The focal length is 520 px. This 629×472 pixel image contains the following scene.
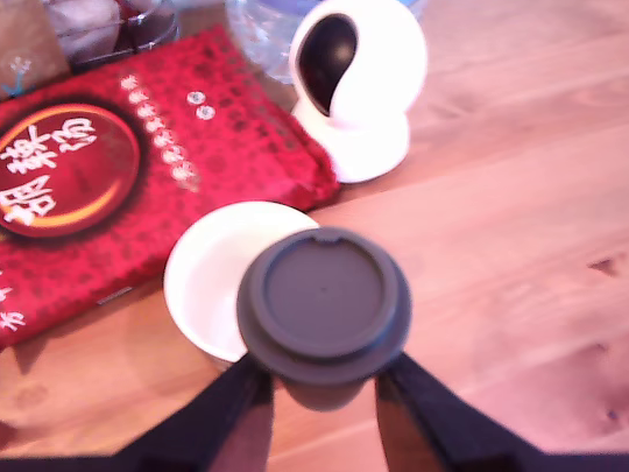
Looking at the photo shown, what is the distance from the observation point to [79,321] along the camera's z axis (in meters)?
0.307

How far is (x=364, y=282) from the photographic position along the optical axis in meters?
0.096

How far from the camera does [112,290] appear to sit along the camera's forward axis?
289 mm

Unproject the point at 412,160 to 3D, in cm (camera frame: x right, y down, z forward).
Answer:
(7.1, -5.5, 38.1)

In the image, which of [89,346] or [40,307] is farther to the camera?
[89,346]

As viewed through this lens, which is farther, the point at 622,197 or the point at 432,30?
the point at 432,30

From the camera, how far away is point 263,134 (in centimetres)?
32.4

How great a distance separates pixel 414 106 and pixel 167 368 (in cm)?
26.3

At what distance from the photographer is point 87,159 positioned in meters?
0.311

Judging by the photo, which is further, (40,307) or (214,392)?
(40,307)

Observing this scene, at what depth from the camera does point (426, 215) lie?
0.357 m

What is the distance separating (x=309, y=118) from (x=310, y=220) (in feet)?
0.324

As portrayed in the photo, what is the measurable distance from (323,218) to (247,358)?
0.241 meters

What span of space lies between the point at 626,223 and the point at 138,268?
31.5 centimetres

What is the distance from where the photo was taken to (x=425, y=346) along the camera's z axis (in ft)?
1.012

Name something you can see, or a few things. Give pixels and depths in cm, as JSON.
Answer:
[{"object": "gadget", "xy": [358, 80], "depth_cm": 28.8}, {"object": "red packet", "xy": [87, 185], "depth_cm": 30.2}, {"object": "coffee capsule", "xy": [323, 302], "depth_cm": 9.3}]

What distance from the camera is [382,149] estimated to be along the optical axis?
0.343 metres

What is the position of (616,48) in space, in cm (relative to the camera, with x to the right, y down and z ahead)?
(25.6, -15.9, 45.5)
